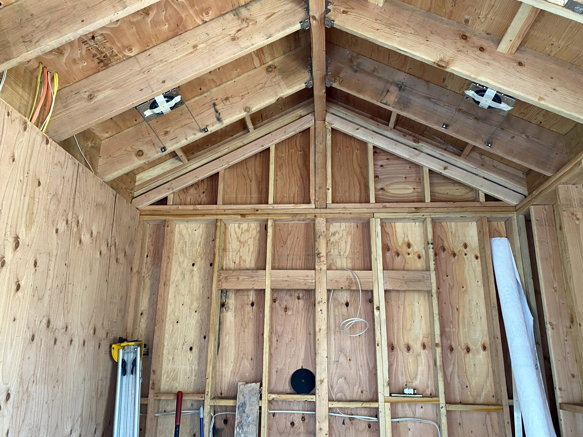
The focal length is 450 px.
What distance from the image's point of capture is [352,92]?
361cm

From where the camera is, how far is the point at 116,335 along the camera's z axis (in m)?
3.53

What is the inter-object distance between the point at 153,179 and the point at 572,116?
3228 mm

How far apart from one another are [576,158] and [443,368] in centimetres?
184

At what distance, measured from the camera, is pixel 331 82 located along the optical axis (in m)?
3.62

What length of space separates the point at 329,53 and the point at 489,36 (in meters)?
1.32

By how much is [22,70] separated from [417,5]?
242 centimetres

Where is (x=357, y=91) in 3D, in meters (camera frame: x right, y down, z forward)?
(0.53, -1.02, 3.61)

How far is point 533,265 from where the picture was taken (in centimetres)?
367

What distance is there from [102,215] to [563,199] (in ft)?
11.0

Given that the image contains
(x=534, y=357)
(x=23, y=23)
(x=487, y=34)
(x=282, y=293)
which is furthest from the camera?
(x=282, y=293)

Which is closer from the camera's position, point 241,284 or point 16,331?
point 16,331

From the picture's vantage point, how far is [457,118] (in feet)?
11.4

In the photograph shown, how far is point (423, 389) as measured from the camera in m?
3.59

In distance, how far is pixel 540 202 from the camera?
139 inches

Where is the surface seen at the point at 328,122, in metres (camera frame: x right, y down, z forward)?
(0.34, -0.89, 4.17)

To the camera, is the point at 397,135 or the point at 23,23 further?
the point at 397,135

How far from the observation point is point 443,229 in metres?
3.96

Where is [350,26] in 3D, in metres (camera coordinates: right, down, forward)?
(0.38, -1.24, 2.90)

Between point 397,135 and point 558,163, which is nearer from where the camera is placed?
point 558,163

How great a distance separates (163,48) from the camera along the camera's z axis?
2914 mm

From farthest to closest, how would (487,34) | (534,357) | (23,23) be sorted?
(534,357) → (487,34) → (23,23)

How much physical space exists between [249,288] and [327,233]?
846 mm
